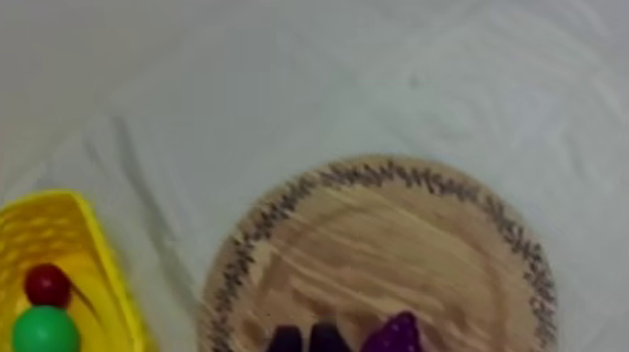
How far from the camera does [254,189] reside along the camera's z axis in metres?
0.56

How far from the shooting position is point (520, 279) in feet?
1.50

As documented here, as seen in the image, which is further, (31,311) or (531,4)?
(531,4)

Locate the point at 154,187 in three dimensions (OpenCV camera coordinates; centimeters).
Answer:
(-18.1, 1.2, 58.9)

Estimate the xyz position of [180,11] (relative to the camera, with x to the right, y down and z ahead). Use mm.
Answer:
(-162, -203, 623)

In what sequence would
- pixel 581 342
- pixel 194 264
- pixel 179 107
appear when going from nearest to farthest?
pixel 581 342, pixel 194 264, pixel 179 107

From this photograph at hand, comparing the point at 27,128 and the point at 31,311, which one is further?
the point at 27,128

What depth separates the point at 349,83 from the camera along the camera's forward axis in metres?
0.61

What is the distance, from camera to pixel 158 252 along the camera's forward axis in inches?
21.28

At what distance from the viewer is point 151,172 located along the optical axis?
60.6cm

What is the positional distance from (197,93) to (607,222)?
0.49m

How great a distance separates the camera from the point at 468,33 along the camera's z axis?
23.85 inches

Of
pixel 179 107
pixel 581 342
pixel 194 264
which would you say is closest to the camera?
pixel 581 342

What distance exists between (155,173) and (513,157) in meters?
0.39

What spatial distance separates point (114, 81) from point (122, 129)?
6.3cm

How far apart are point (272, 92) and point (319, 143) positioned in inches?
3.79

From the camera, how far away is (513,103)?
55.0 centimetres

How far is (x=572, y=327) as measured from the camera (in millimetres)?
429

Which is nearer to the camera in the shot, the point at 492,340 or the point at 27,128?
the point at 492,340

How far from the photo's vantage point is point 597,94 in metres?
0.54

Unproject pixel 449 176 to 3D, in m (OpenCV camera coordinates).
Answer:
(0.133, 0.000, 0.518)

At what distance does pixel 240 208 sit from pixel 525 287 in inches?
11.67

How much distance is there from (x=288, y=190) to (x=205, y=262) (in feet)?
0.37
